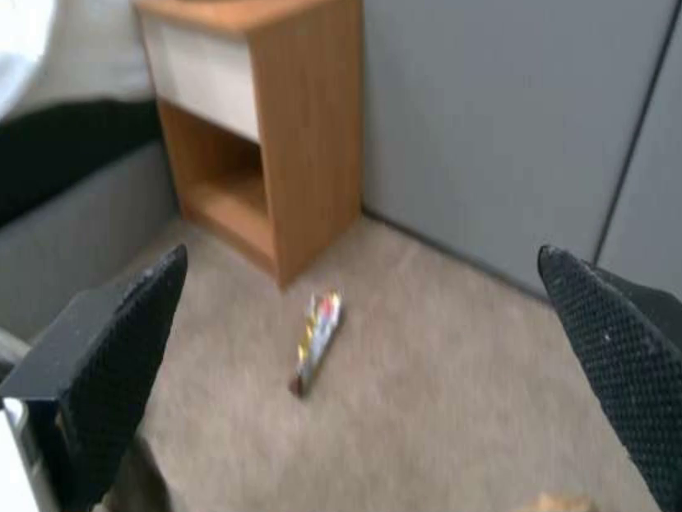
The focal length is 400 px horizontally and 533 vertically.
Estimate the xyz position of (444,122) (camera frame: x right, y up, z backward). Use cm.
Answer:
(22.3, 21.7, -87.1)

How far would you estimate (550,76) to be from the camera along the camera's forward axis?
2.319 feet

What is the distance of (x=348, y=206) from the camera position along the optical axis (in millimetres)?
1082

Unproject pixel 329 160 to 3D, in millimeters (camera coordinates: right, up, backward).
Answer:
(-30, 173, -964)

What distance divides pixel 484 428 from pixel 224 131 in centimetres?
91.9

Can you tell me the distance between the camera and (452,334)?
0.830 metres

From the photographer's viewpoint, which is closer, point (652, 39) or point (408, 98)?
point (652, 39)

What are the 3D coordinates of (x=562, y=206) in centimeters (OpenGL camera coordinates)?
(43.1, 7.3, -79.1)

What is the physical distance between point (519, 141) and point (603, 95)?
150mm

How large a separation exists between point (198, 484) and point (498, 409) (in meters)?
0.518

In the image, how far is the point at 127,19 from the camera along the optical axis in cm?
89.1

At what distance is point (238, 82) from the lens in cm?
74.3

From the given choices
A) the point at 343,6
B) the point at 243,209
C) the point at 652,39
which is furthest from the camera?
the point at 243,209

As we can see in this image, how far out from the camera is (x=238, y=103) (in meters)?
0.767

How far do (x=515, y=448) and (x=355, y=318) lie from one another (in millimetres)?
355

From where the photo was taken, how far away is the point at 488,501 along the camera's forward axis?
0.609 metres

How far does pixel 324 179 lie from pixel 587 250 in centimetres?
57.0

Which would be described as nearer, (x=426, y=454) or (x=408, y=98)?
(x=426, y=454)

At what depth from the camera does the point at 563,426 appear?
2.239 feet

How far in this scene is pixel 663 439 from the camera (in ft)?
0.261

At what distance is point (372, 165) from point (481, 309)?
15.24 inches

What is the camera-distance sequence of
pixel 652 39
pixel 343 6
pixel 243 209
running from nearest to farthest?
pixel 652 39, pixel 343 6, pixel 243 209

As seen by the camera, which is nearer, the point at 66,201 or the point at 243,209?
the point at 66,201
